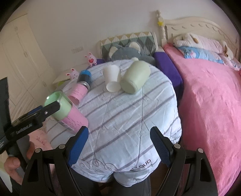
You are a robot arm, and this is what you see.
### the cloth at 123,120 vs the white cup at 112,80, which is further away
the white cup

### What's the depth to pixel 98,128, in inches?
9.7 inches

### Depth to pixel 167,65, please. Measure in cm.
61.8 centimetres

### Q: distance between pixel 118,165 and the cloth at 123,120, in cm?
11.4 centimetres

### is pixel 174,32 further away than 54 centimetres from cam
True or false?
true

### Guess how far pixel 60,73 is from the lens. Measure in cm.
171.4 centimetres

